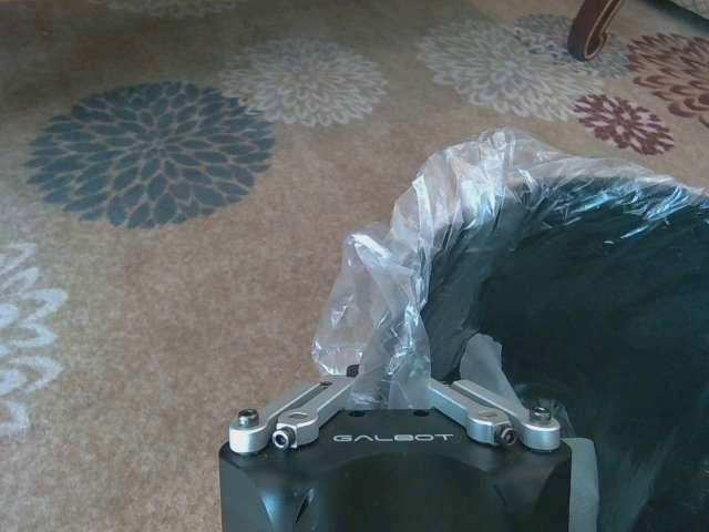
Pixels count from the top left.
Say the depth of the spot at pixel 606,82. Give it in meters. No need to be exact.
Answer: 1.04
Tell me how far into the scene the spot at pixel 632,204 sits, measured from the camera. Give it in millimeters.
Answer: 216
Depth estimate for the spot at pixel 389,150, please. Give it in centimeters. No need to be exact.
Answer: 78
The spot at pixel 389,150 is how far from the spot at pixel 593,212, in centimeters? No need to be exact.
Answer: 59
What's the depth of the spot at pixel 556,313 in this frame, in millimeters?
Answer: 251
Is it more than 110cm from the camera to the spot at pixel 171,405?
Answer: no
